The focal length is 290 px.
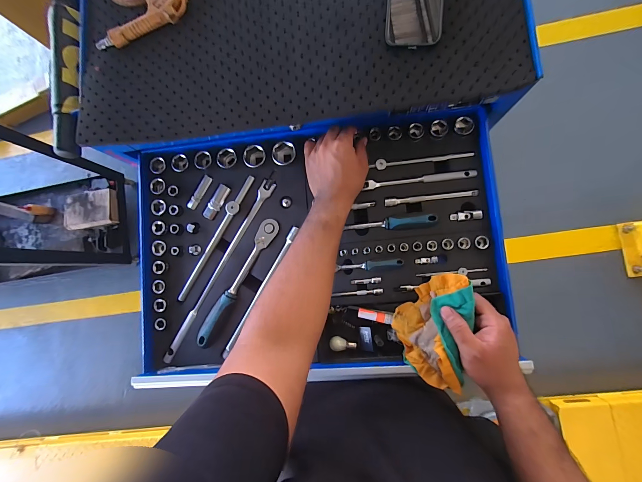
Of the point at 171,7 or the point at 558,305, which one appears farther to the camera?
the point at 558,305

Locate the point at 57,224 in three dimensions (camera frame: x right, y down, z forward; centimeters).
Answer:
(-144.2, -8.9, 160.1)

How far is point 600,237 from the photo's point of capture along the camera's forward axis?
51.63 inches

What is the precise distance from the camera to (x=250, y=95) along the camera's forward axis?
0.444m

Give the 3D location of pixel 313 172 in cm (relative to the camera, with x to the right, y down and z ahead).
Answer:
(-1.1, -10.6, 45.4)

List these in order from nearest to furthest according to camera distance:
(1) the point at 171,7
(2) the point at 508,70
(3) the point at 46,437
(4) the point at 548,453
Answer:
(4) the point at 548,453
(2) the point at 508,70
(1) the point at 171,7
(3) the point at 46,437

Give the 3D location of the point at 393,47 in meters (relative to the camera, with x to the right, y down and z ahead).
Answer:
(0.104, -0.277, 0.419)

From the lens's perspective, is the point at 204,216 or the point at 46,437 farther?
the point at 46,437

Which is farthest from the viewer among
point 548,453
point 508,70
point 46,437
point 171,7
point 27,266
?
point 27,266

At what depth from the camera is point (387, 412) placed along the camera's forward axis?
0.349m

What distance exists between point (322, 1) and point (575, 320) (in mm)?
1967

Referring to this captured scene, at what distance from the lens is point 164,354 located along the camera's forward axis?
0.504 m

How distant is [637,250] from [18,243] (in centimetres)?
304.3

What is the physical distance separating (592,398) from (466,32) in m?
1.386

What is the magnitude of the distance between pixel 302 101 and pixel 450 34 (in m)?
0.228

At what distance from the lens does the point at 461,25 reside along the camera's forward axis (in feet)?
1.351

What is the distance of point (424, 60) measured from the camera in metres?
0.415

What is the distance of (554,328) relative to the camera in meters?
1.714

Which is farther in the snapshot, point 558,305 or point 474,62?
point 558,305

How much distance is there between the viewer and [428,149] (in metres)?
0.489

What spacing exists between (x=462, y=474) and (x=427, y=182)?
0.377 metres

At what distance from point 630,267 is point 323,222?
5.077 feet

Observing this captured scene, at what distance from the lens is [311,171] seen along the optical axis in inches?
18.08
